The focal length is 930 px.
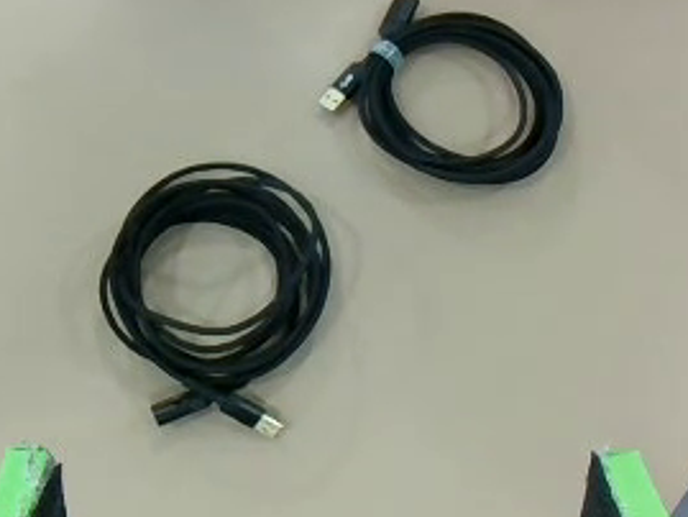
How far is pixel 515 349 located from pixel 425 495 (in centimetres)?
9.7

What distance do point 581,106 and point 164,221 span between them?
0.267 m

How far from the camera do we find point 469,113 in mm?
562

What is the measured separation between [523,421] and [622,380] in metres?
0.064

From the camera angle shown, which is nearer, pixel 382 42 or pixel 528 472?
pixel 528 472

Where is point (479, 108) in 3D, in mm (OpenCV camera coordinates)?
(84, -92, 564)

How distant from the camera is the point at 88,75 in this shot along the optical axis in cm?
56.9

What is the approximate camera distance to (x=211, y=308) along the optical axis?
522mm

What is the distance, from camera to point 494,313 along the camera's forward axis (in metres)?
0.524

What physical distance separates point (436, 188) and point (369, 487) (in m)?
0.179

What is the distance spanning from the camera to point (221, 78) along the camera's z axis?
1.864ft

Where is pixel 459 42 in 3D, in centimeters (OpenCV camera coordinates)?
(7.4, -13.6, 57.3)

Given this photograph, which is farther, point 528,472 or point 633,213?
point 633,213

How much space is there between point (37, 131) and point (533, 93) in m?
0.310

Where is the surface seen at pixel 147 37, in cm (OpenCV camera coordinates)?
(-12.7, -14.3, 57.8)

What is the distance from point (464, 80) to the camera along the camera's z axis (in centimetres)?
56.9

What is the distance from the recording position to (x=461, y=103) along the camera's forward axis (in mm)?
564

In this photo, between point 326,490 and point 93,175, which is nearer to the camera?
point 326,490

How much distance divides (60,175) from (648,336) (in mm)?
366

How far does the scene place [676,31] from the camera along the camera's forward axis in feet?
1.918

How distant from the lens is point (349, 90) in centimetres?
55.7
